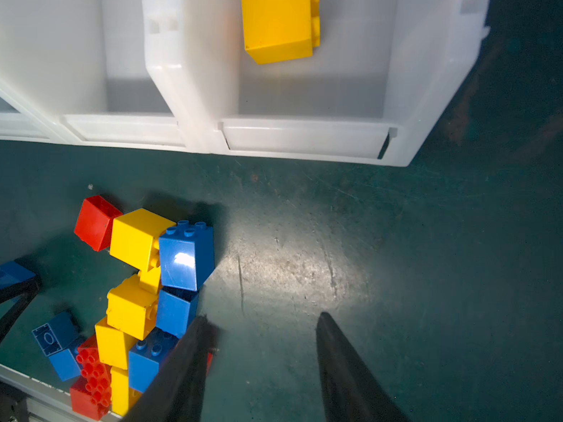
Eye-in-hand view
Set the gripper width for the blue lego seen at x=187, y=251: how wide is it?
1.7in
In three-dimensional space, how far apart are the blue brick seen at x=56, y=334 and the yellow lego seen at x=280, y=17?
13.8in
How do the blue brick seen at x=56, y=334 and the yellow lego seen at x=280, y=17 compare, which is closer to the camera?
The yellow lego
